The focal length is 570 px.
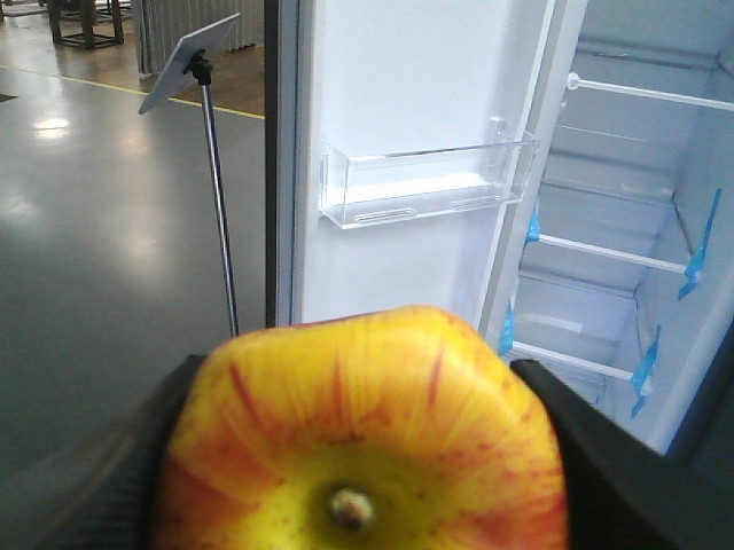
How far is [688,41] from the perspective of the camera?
1.151 metres

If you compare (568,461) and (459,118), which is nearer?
(568,461)

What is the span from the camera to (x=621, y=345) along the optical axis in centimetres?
143.8

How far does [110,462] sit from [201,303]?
2.336 m

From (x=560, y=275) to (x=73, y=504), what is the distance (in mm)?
1488

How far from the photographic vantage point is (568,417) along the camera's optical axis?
9.1 cm

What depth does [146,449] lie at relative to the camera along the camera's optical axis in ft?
0.276

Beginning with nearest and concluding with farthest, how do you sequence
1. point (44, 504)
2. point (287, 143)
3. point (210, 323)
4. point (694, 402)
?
point (44, 504) → point (287, 143) → point (694, 402) → point (210, 323)

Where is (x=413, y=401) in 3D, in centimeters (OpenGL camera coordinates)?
(0.7, -2.1, -8.3)

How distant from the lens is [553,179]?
1339 mm

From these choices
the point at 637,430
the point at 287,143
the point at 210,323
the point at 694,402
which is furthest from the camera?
the point at 210,323

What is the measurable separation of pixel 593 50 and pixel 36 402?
6.076 feet

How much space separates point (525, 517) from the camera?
3.24 inches

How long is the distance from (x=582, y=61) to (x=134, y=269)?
2005 millimetres

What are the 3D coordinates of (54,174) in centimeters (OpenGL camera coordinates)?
(-176.9, 47.1, -328.2)

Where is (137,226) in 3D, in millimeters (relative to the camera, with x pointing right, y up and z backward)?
(-1126, 151, -2837)

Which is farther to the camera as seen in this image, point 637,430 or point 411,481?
point 637,430

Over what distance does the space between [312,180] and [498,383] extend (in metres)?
0.574

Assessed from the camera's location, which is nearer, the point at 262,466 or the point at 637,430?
the point at 262,466

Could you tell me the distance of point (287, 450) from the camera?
84 millimetres

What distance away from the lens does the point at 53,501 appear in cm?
6.8

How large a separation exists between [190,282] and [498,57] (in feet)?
6.522

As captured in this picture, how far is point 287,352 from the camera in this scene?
0.290 feet
